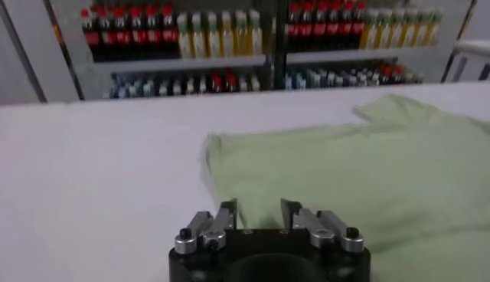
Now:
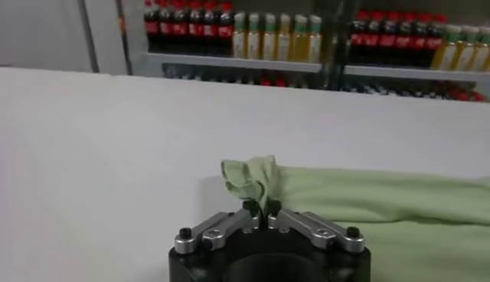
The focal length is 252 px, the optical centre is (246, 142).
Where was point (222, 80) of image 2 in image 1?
[174, 82]
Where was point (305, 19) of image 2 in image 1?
[244, 15]
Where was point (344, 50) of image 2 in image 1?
[283, 40]
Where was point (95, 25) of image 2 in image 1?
[26, 36]
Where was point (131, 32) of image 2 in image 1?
[72, 45]
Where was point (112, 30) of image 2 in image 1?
[47, 39]
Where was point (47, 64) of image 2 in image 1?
out of view
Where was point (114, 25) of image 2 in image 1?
[49, 34]
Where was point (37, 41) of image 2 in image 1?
out of view
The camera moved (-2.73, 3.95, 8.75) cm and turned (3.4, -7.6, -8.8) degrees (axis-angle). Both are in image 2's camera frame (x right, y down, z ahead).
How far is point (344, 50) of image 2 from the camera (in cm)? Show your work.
In image 1: (283, 40)
Lens distortion: small
Without the rotation = (283, 40) rotated by (-3.4, 7.6, 8.8) degrees = (331, 63)
Disparity in x = 331 - 344 = -13 px
Pixels from centre = 331 - 246 = 85 px
Depth = (focal length * move right - pixels from centre * move ahead) / disparity = (252 * (-2.73) - 85 * 8.75) / (-13) = (-687.96 - 743.75) / (-13) = -1431.71 / (-13) = 110.1 cm
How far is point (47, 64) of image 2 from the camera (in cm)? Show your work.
In image 1: out of view, so can't triangulate
Depth by eye: about 196.5 cm
